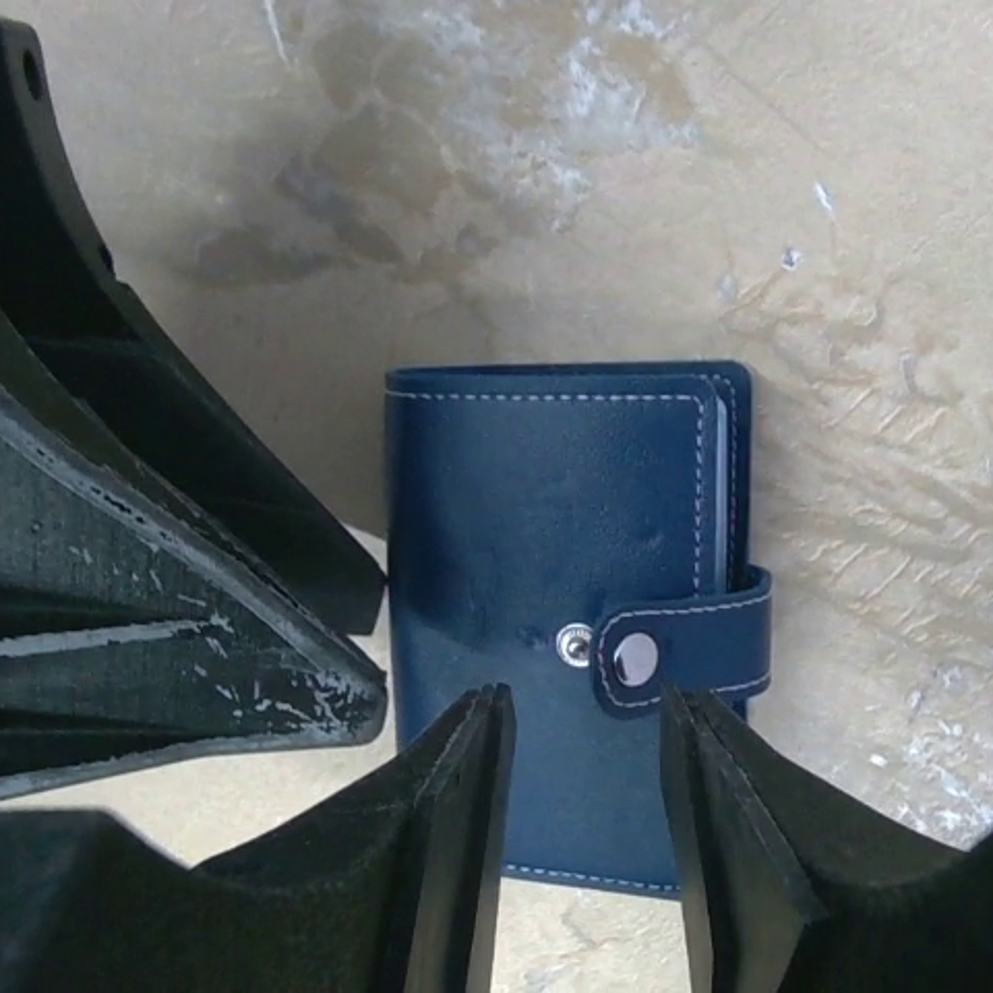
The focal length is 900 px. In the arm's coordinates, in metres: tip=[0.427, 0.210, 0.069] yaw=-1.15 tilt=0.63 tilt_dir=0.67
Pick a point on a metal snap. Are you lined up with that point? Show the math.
Metal snap: at (636, 656)
Going straight down, the gripper lands at: (602, 692)
Offset right in the image ≈ 0.006 m
Offset up in the image ≈ 0.006 m
Image right, in the arm's axes = (cos(yaw), sin(yaw)) = (cos(-1.15), sin(-1.15)) = (0.408, -0.913)
Image up, in the arm's axes = (-sin(yaw), cos(yaw)) = (0.913, 0.408)
Move = offset right × image right + offset up × image up = 0.006 × (0.408, -0.913) + 0.006 × (0.913, 0.408) = (0.008, -0.003) m
Target = tip + move = (0.427, 0.210) + (0.008, -0.003) = (0.435, 0.207) m
Length of the move = √(0.008² + (-0.003)²) = 0.009 m
Lined up (within 0.02 m)? 0.009 < 0.02, so yes
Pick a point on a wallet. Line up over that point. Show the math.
Wallet: at (580, 594)
Going straight down, the gripper lands at: (602, 692)
Offset right in the image ≈ -0.005 m
Offset up in the image ≈ 0.015 m
Image right, in the arm's axes = (cos(yaw), sin(yaw)) = (cos(-1.15), sin(-1.15)) = (0.408, -0.913)
Image up, in the arm's axes = (-sin(yaw), cos(yaw)) = (0.913, 0.408)
Move = offset right × image right + offset up × image up = -0.005 × (0.408, -0.913) + 0.015 × (0.913, 0.408) = (0.012, 0.011) m
Target = tip + move = (0.427, 0.210) + (0.012, 0.011) = (0.439, 0.221) m
Length of the move = √(0.012² + 0.011²) = 0.016 m
Lined up already (within 0.02 m)? 0.016 < 0.02, so yes
